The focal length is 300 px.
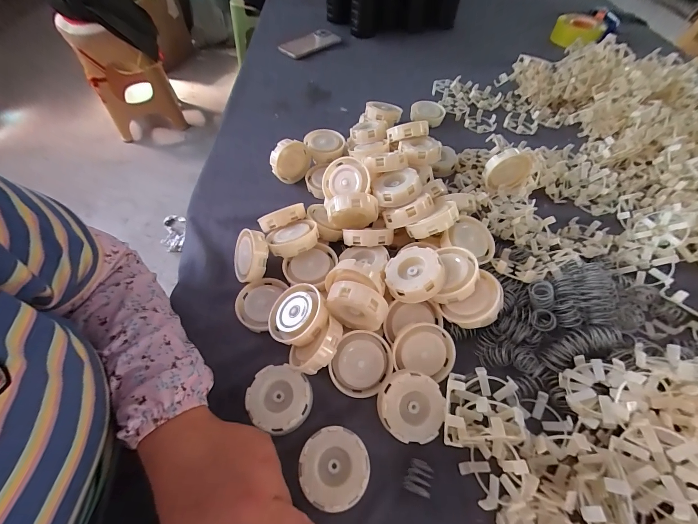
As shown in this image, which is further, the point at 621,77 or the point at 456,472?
the point at 621,77

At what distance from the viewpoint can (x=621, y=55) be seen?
1.959 feet

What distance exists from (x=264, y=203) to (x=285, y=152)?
0.09 m

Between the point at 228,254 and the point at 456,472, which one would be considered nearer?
the point at 456,472

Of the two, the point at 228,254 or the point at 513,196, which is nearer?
the point at 228,254

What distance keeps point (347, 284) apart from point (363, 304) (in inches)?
1.09

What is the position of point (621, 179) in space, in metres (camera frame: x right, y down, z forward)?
(0.473, -0.142, 0.529)

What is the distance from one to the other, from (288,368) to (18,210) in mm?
261

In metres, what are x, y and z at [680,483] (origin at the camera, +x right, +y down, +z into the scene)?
(0.259, 0.173, 0.238)

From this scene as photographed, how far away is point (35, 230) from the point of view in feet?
0.79

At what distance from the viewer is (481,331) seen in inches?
14.33

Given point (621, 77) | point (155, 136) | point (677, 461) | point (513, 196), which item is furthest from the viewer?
point (155, 136)

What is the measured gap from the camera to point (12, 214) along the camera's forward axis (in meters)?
0.23

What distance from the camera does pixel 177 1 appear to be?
187.7cm

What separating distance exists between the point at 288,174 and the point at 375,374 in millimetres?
344

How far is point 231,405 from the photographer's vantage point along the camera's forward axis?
0.34m

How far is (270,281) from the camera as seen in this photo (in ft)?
1.28

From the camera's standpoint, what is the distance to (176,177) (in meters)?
1.50

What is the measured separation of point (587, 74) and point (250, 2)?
155.9cm

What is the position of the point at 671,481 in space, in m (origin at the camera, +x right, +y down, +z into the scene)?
(0.256, 0.175, 0.242)

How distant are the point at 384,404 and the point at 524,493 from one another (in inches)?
5.12

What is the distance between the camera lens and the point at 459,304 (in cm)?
33.5

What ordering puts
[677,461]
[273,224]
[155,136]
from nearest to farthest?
[677,461], [273,224], [155,136]
